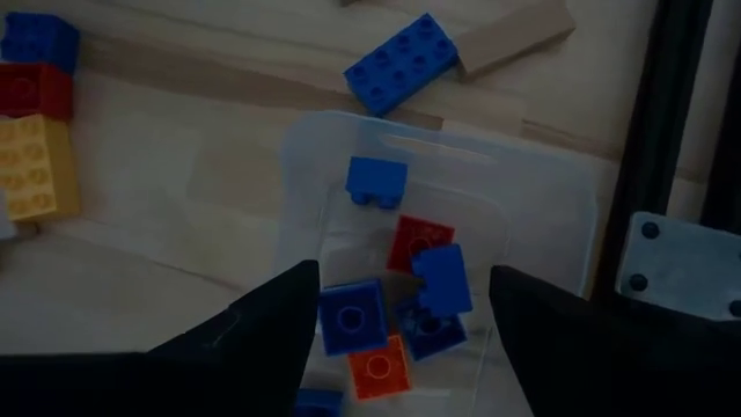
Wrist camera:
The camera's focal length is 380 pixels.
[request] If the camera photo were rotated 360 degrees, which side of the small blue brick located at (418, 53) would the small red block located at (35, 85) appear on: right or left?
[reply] Left.
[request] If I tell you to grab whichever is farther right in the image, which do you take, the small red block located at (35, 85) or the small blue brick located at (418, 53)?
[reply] The small blue brick.
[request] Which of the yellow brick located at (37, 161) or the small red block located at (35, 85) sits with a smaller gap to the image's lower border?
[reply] The yellow brick.
